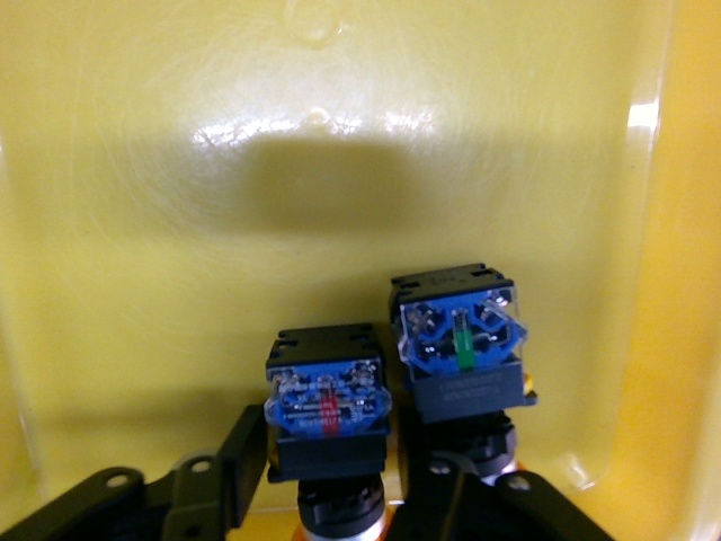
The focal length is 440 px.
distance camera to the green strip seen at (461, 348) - 12.1 cm.
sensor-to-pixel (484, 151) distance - 13.8 cm.
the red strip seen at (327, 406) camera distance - 12.7 cm.
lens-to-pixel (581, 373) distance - 16.0 cm.
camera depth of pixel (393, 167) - 13.8 cm.
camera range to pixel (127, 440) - 15.7 cm.
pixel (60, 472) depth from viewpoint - 15.8 cm.
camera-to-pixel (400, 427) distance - 14.2 cm.
